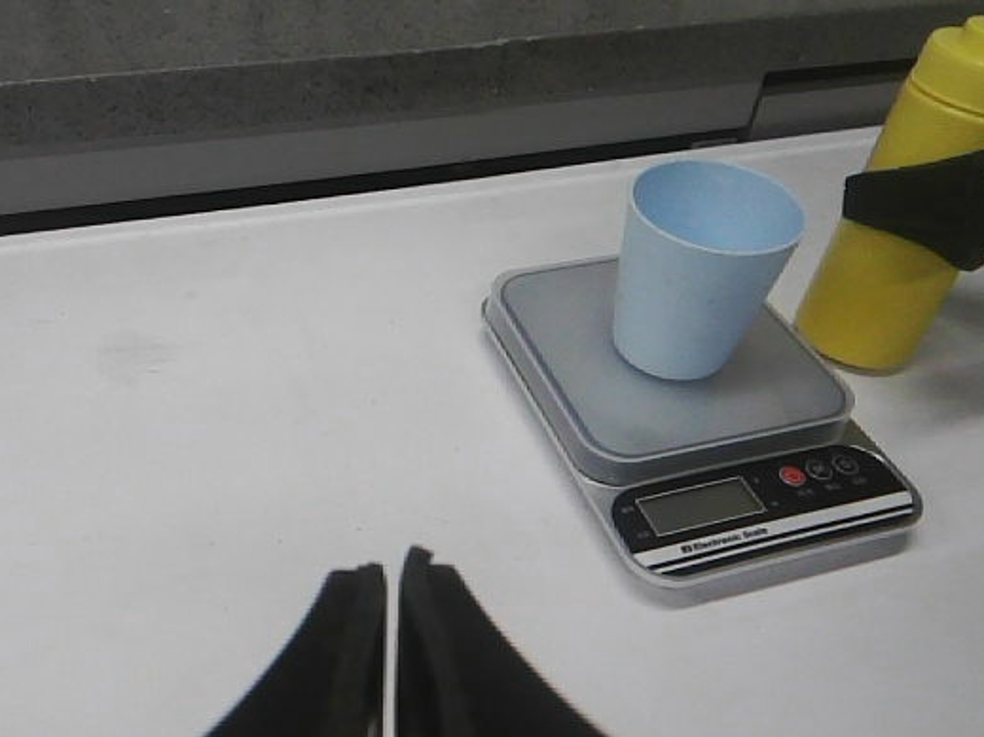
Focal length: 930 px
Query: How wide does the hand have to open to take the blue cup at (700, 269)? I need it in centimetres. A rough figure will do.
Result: About 7 cm, judging by the image.
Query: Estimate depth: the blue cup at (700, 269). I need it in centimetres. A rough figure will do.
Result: The depth is 39 cm.
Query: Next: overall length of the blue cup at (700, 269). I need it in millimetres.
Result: close to 100 mm
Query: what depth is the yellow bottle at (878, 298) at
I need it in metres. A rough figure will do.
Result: 0.48 m, roughly.
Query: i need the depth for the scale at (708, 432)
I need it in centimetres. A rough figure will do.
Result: The camera is 43 cm from the scale at (708, 432).
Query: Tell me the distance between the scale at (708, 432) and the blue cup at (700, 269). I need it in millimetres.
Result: approx 80 mm
